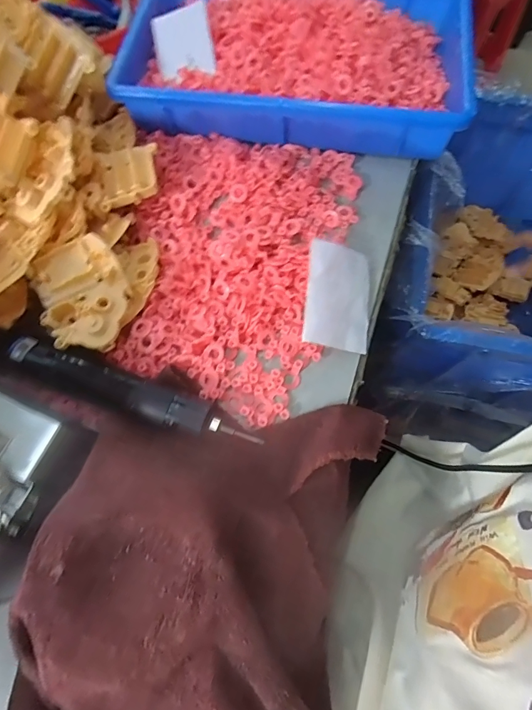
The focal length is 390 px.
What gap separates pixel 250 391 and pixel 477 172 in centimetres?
63.7

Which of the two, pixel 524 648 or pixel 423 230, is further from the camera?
pixel 423 230

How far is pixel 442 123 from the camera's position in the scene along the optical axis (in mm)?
355

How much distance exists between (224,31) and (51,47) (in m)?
0.183

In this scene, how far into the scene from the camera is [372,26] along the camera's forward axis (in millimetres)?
405

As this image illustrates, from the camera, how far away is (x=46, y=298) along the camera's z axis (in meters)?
0.322

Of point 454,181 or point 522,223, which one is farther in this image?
point 522,223

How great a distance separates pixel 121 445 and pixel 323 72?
41.2 cm

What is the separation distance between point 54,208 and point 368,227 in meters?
0.291

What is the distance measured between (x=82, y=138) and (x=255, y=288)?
0.691ft

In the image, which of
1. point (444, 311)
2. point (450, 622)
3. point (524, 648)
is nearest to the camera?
point (524, 648)

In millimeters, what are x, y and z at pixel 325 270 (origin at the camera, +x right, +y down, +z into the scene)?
(54, -77, 350)

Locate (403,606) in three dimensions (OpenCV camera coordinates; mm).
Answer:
(101, 183, 295)

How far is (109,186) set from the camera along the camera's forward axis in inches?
14.91

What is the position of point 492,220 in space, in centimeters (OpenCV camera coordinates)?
(42.9, -25.6, 72.4)

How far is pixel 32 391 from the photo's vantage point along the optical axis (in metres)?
0.340

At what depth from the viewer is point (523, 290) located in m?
0.689

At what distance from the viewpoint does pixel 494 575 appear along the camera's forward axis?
227 millimetres

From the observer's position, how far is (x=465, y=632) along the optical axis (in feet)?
0.719

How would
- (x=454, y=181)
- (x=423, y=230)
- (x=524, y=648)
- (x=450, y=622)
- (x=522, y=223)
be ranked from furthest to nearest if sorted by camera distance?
(x=522, y=223) → (x=454, y=181) → (x=423, y=230) → (x=450, y=622) → (x=524, y=648)

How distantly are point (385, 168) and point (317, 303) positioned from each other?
0.201 metres

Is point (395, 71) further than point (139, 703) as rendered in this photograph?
Yes

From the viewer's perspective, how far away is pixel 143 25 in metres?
0.417
